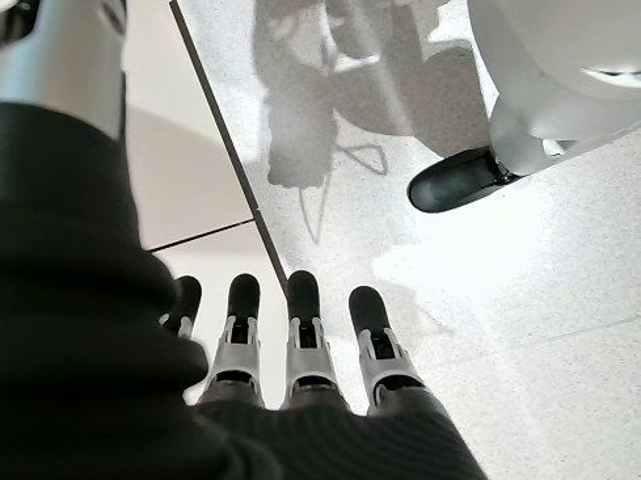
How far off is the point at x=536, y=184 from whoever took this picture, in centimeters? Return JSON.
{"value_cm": 61.1}

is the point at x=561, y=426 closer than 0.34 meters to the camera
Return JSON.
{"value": false}

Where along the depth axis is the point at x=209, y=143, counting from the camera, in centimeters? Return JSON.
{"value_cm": 53.8}

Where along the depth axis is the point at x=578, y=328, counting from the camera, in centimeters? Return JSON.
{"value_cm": 63.8}

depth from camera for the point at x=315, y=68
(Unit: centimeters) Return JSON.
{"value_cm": 62.3}

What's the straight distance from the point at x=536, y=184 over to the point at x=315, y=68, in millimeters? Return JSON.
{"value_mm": 345}

